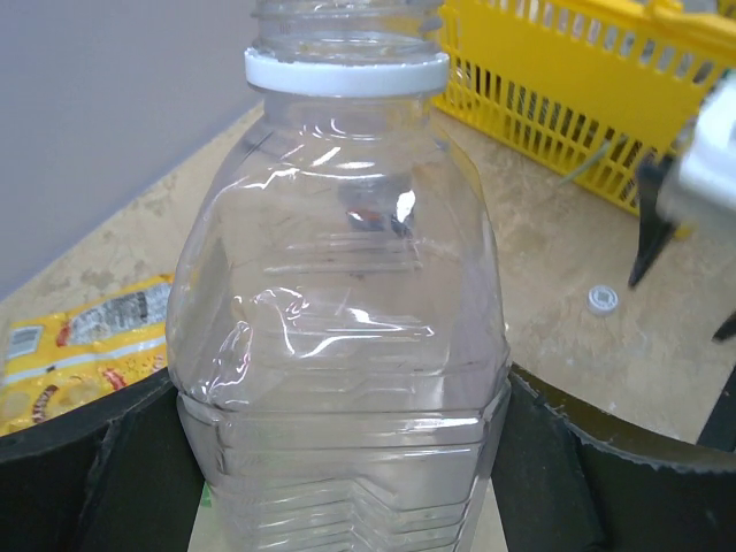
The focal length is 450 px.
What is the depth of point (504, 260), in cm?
51.5
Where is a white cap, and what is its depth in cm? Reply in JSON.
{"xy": [602, 296], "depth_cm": 47.0}
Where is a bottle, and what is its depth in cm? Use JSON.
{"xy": [338, 350], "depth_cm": 9.0}
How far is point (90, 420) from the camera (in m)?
0.08
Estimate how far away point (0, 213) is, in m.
0.52
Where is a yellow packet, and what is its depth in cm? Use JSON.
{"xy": [73, 357], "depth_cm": 47.1}
